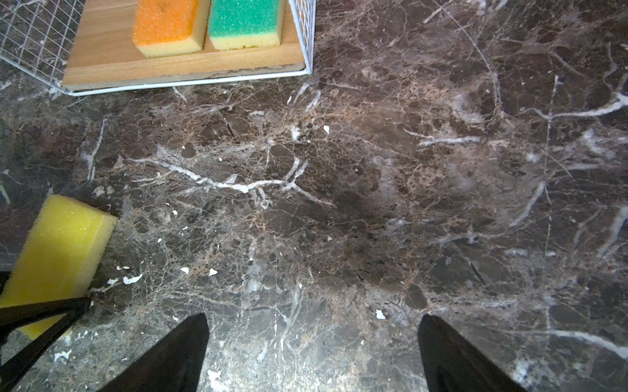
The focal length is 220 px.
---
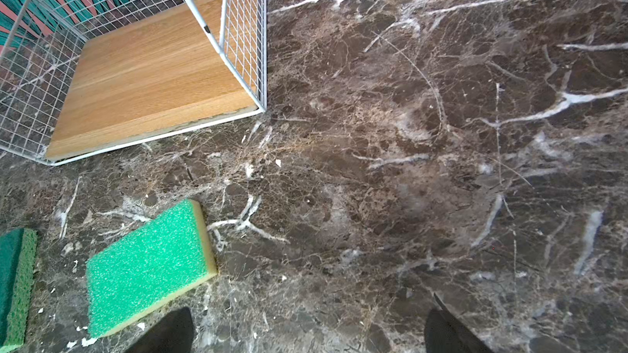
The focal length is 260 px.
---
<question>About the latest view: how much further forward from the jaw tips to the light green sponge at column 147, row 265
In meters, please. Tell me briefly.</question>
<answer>Approx. 0.112 meters.</answer>
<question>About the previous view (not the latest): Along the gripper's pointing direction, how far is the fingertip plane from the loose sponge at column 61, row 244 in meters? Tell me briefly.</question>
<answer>0.114 meters in the pointing direction.</answer>
